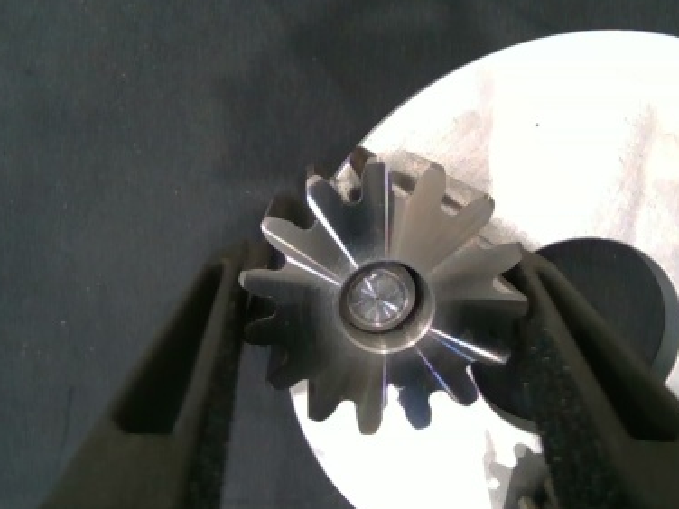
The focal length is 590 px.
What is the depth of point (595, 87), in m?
0.125
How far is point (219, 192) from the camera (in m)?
0.136
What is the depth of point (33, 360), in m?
0.147
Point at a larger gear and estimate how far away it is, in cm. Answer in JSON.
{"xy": [381, 298], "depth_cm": 10.7}
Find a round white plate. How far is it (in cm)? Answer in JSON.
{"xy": [598, 154], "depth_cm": 12.9}
